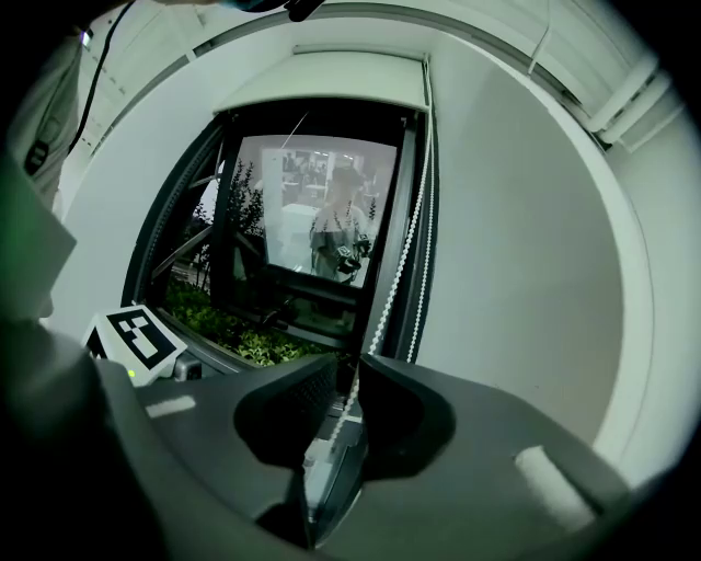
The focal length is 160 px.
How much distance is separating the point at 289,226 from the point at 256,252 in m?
0.17

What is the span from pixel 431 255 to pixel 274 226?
533 mm

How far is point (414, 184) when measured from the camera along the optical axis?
1.056 ft

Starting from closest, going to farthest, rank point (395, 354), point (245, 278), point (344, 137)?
point (395, 354) < point (344, 137) < point (245, 278)

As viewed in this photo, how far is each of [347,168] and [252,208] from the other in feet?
1.24

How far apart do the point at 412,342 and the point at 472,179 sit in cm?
23.8

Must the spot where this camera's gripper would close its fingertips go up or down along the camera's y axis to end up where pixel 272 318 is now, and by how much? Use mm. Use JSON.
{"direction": "down", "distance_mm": 114}

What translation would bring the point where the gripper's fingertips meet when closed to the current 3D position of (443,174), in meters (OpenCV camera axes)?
(0.182, -0.249, 0.158)

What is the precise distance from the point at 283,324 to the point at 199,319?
45.8cm

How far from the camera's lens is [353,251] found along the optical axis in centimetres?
55.3

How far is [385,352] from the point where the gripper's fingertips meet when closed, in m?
0.18

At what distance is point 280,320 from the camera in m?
0.62

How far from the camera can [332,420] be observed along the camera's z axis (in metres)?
0.24

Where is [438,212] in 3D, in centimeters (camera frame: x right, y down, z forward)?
(15.4, -11.5, 26.3)

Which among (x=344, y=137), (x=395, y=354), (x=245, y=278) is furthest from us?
(x=245, y=278)

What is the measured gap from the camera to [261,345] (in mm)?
635

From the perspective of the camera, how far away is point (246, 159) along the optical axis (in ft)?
1.63

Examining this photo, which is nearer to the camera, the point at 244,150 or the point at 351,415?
the point at 351,415

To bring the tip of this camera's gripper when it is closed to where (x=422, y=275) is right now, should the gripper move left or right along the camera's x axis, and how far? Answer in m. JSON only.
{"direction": "right", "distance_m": 0.115}

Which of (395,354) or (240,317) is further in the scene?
(240,317)

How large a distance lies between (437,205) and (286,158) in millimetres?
532

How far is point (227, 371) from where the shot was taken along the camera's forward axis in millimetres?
252

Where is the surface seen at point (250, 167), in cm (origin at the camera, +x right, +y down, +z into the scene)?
(-38.6, -41.8, 50.4)

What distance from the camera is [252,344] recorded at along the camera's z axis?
0.63 meters

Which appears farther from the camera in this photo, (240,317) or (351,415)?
(240,317)

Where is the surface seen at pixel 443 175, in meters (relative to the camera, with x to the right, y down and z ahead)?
(0.173, -0.192, 0.263)

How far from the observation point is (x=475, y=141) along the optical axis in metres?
0.15
